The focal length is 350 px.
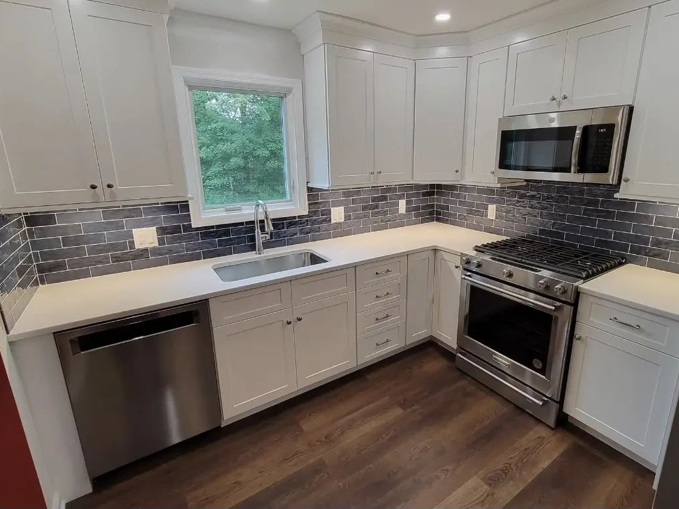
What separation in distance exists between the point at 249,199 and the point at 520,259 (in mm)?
1882

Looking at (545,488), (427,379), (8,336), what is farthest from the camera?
(427,379)

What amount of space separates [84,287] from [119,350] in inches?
20.3

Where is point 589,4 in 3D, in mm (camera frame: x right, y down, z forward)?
(1361, -1361, 1911)

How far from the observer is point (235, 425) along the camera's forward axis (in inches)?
86.3

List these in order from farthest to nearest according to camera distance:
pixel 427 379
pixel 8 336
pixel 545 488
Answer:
pixel 427 379 > pixel 545 488 > pixel 8 336

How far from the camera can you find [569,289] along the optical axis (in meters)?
1.88

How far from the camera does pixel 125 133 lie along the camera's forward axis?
1746 mm

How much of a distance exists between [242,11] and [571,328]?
262cm

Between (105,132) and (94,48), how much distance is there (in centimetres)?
37

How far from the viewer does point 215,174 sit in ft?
7.85

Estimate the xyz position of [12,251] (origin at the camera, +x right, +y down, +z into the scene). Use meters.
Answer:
(-1.52, -0.02, 1.61)

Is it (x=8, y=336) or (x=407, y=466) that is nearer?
(x=8, y=336)

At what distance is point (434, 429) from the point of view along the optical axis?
83.3 inches

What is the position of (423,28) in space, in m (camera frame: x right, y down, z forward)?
(0.59, -1.59, 2.46)

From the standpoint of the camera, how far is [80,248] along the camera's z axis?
79.1 inches

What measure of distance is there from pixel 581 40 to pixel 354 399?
2.57m

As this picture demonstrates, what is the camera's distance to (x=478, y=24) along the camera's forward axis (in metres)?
2.39

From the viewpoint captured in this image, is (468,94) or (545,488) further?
(468,94)

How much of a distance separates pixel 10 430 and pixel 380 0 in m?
2.61

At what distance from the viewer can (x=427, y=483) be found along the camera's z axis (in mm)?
1780

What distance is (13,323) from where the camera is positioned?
149 cm

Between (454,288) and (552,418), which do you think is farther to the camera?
(454,288)
